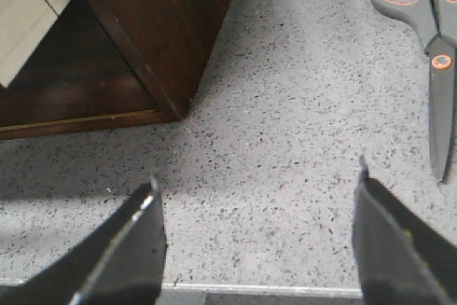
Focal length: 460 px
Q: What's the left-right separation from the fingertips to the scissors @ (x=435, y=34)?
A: Roughly 11.7cm to the right.
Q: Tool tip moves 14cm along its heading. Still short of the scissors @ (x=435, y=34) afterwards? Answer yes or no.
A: yes
